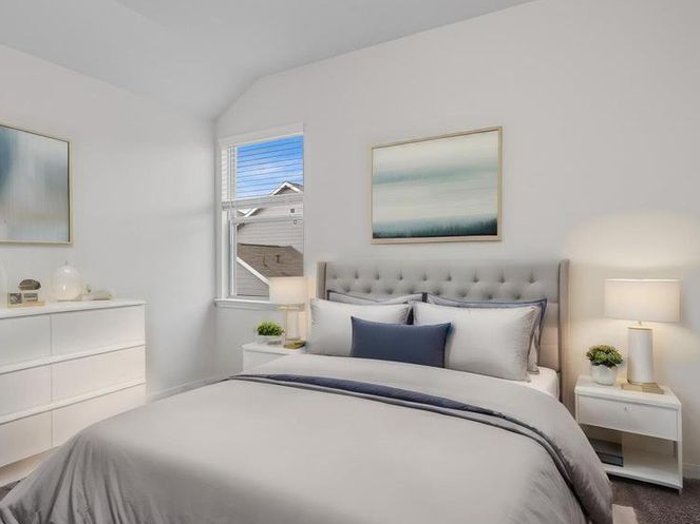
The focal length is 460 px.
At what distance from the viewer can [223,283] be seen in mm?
4428

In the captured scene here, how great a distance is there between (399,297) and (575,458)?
1608 mm

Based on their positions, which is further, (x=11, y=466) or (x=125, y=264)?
(x=125, y=264)

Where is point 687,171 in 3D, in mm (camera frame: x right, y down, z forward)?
(1861, -501, 2770)

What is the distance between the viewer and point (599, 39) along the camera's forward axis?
9.78 ft

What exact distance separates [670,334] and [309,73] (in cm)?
316

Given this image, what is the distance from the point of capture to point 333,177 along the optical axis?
12.5ft

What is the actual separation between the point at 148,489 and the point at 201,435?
227mm

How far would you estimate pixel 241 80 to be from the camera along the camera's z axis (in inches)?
161

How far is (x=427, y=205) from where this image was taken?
3.45 m

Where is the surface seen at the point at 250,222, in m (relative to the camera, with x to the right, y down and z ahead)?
(-0.97, -0.37, 4.37)

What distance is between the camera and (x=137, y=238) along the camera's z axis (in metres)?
3.68

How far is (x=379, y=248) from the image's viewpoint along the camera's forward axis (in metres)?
3.63

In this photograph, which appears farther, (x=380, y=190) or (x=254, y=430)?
(x=380, y=190)

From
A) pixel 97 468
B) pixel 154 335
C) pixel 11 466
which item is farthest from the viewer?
pixel 154 335

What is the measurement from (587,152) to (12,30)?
365cm

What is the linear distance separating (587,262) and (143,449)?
270 centimetres

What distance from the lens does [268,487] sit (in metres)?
1.22

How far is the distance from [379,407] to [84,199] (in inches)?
109

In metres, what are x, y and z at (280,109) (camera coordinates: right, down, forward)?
(-0.63, -1.35, 4.05)

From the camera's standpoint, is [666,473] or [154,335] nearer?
[666,473]

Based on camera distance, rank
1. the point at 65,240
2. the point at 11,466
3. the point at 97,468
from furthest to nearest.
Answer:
the point at 65,240, the point at 11,466, the point at 97,468

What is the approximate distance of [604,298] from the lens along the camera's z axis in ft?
9.50
